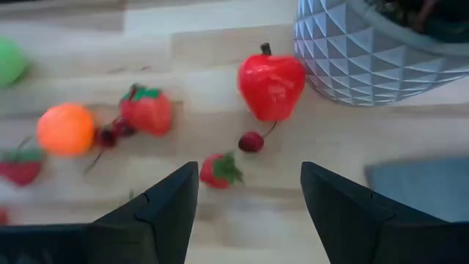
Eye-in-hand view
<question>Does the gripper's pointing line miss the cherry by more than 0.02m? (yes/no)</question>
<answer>Yes</answer>
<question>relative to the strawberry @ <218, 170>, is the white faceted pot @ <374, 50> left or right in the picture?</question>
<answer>Right</answer>
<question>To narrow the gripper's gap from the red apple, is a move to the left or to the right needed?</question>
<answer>Right</answer>
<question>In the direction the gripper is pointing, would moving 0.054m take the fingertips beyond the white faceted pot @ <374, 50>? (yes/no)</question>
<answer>Yes</answer>
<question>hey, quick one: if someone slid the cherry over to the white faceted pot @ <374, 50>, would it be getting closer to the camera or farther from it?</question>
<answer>Closer</answer>
